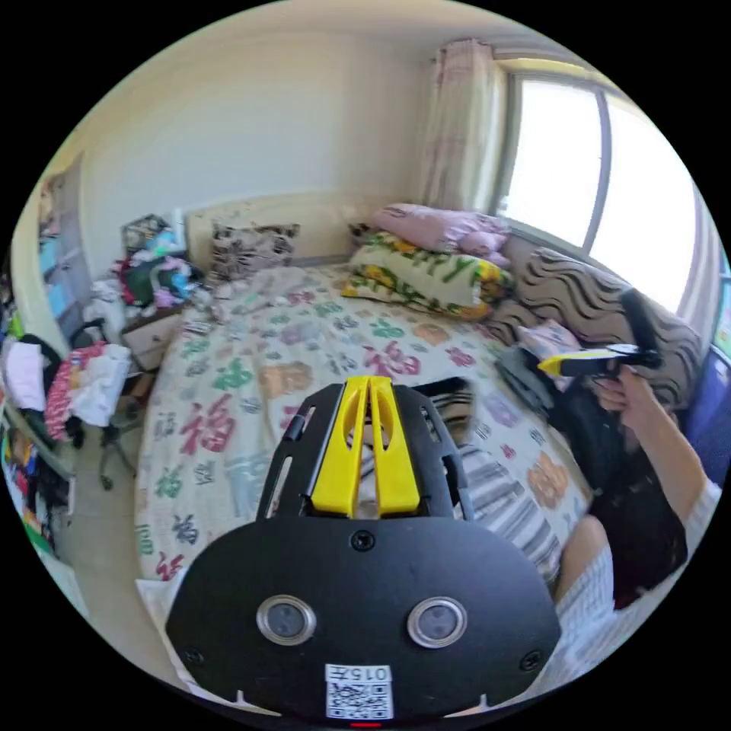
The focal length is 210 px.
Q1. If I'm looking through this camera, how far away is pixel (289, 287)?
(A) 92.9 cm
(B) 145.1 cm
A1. (B) 145.1 cm

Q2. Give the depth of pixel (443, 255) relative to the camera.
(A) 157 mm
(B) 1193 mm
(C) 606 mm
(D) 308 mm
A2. (B) 1193 mm

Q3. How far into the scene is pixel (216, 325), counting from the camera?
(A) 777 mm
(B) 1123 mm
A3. (B) 1123 mm

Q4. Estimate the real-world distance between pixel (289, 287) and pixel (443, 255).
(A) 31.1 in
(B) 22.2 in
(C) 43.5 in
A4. (C) 43.5 in

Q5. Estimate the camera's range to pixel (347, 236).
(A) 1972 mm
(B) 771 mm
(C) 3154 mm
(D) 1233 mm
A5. (A) 1972 mm

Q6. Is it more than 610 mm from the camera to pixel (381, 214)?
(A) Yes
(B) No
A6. (A) Yes

